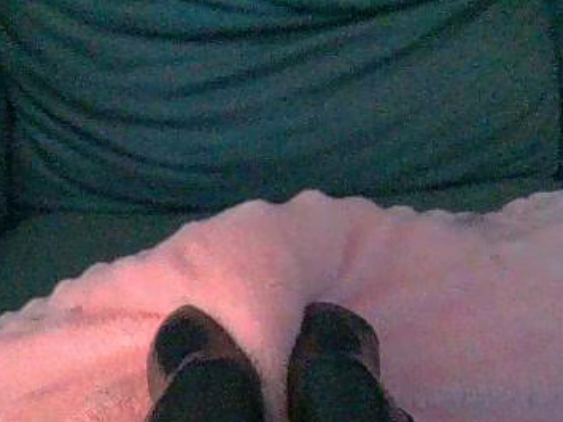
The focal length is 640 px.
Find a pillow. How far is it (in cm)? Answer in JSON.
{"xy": [204, 66], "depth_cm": 48.1}
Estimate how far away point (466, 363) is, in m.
0.112
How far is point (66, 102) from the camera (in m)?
0.501
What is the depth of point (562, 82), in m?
0.555
